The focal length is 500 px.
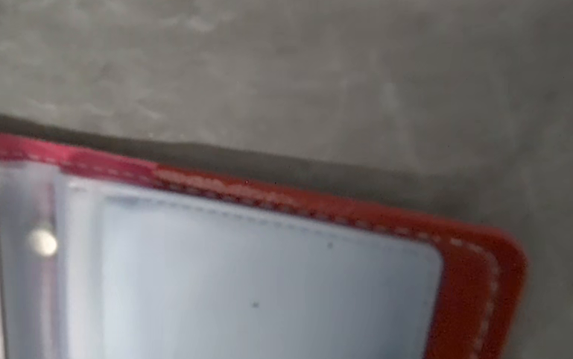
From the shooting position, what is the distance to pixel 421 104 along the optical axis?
7.8 centimetres

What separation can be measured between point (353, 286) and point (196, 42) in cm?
4.3

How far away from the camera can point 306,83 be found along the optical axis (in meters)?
0.079

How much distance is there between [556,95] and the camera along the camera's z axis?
0.075 meters

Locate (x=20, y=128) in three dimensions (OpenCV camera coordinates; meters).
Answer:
(-0.047, -0.008, 0.088)

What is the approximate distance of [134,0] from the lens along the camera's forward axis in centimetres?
8.1

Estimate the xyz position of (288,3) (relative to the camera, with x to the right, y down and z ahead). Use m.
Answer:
(0.000, -0.024, 0.078)

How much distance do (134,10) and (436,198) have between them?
0.055m

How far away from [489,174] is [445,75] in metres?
0.015

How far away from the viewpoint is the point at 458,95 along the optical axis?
7.7 cm

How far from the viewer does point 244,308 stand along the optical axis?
0.080 metres

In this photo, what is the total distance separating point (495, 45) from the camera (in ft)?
0.245

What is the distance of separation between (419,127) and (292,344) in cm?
3.7

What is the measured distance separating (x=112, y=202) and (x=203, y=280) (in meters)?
0.019

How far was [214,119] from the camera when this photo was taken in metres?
0.083

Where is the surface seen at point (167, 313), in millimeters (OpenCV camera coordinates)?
(-20, 21, 83)

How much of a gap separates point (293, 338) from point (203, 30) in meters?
0.048

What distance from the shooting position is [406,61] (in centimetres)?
7.7
